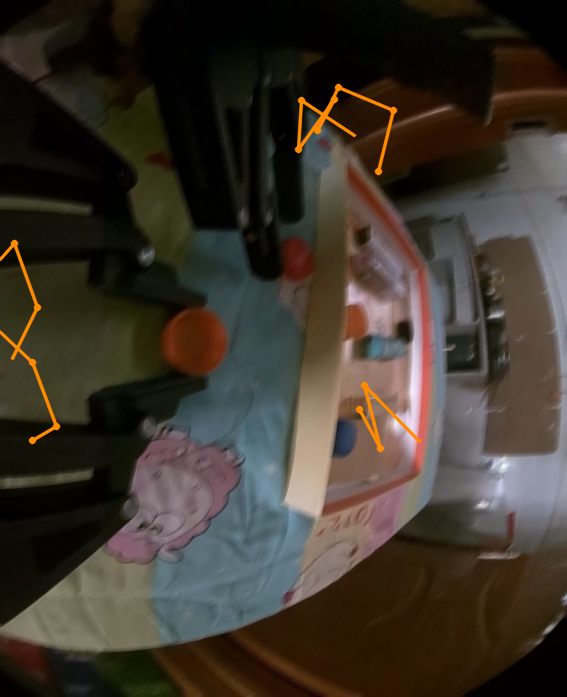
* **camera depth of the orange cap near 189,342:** 12 centimetres
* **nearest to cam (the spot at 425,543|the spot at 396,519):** the spot at 396,519
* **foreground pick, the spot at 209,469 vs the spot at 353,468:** the spot at 209,469
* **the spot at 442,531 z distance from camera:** 91 centimetres
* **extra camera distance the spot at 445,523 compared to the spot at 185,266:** 87 centimetres
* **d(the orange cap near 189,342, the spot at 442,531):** 156 centimetres
